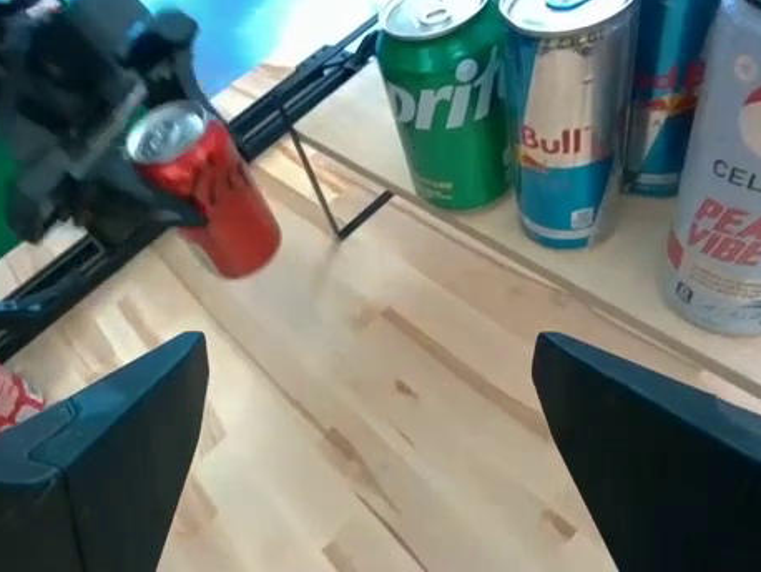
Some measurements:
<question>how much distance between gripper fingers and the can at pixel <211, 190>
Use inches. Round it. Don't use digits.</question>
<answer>Ten inches</answer>
